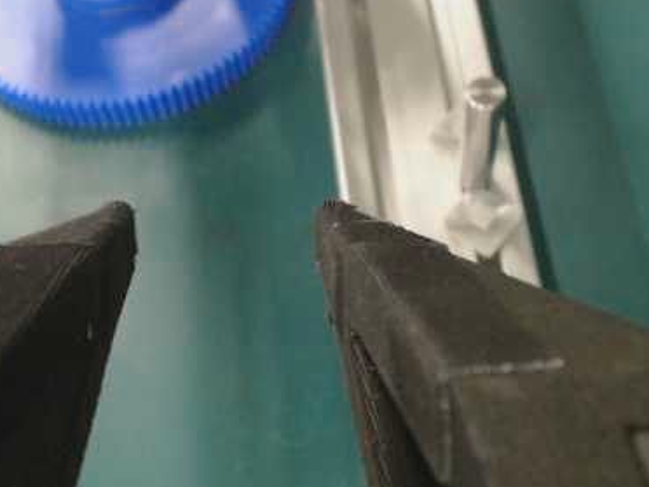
pixel (374,233) z-depth ... 13.7 cm
measured depth of pixel (571,430) ... 8.2 cm
camera range to pixel (506,149) ... 39.4 cm
depth at pixel (320,287) ... 39.2 cm
point-to-point distance pixel (571,430)–pixel (6,88) ... 37.0 cm
pixel (250,212) depth from viewpoint ... 40.7 cm
distance camera to pixel (6,88) ... 41.9 cm
range pixel (374,233) to pixel (506,149) ... 26.5 cm
